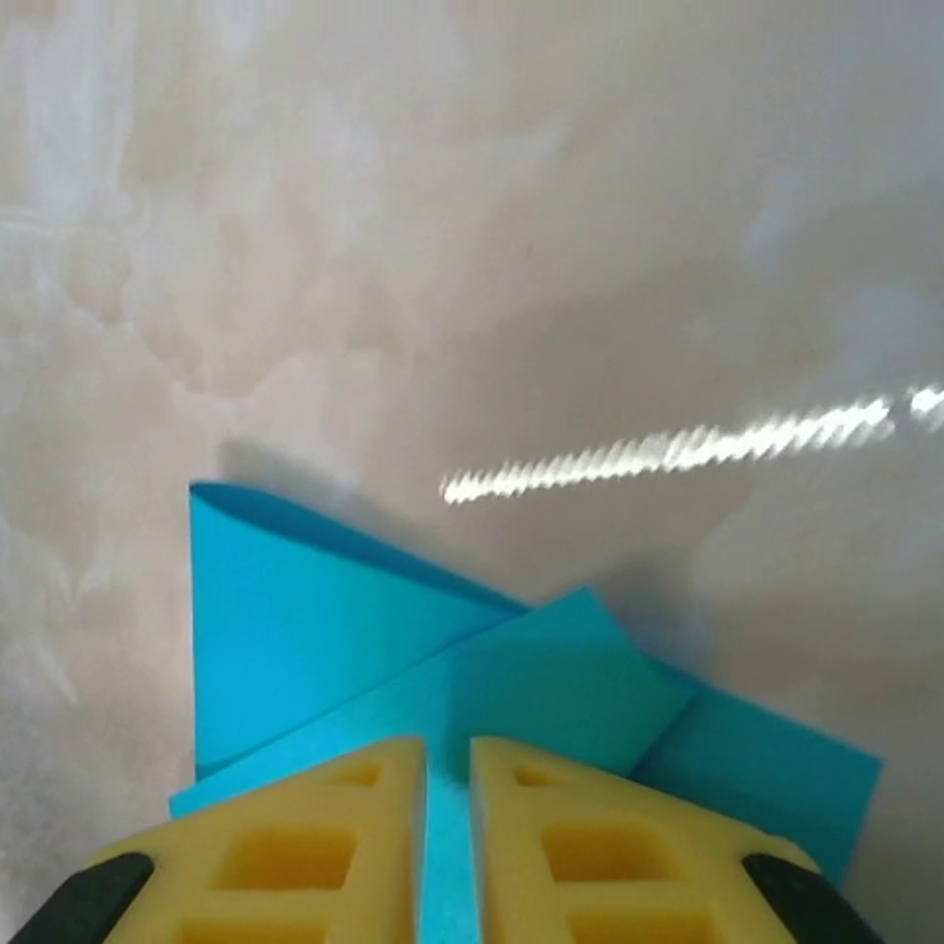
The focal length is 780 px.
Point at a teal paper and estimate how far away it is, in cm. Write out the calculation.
Pixel: (313, 610)
Endpoints: (255, 491), (360, 691)
Apparent size = sqrt((360 - 255)^2 + (691 - 491)^2) = 226 px
Real size: about 3.3 cm
Distance from the camera = focal length * real size / apparent size = 780 * 3.3 / 226 = 11.4 cm
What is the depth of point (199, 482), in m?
0.118
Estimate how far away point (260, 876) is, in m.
0.071
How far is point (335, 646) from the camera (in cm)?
10.7
